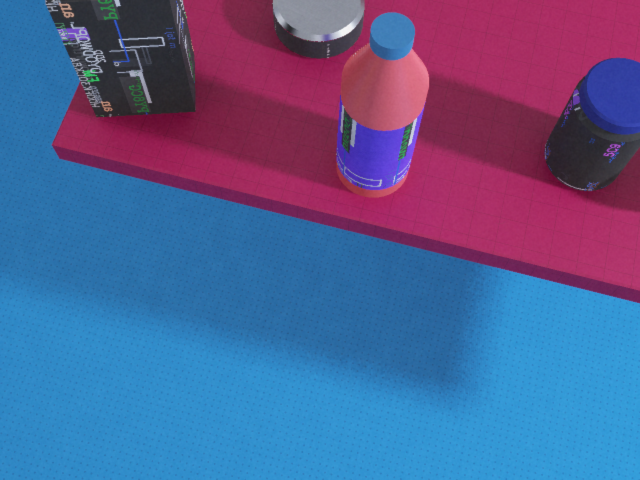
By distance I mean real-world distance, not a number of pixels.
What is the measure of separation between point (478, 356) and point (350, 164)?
0.74m

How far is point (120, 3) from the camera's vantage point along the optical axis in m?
0.61

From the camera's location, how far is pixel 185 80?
705 mm

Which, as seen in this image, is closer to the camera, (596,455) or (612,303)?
(596,455)

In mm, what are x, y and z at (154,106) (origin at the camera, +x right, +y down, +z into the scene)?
(-148, -119, 739)

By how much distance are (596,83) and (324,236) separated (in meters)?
0.81

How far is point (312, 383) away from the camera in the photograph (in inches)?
51.95

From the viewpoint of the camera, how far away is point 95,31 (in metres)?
0.64

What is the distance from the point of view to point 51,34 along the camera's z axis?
1.57 metres

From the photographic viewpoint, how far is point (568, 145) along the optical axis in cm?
68.1

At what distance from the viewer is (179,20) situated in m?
0.67

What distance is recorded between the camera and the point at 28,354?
1332 millimetres

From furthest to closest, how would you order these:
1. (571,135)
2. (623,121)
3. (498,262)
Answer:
(498,262) > (571,135) > (623,121)

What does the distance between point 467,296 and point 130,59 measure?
0.85 m

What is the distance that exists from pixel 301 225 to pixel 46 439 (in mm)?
534

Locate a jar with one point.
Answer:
(597, 127)

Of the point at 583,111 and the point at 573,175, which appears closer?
the point at 583,111

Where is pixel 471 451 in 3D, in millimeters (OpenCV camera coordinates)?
(235, 328, 1282)
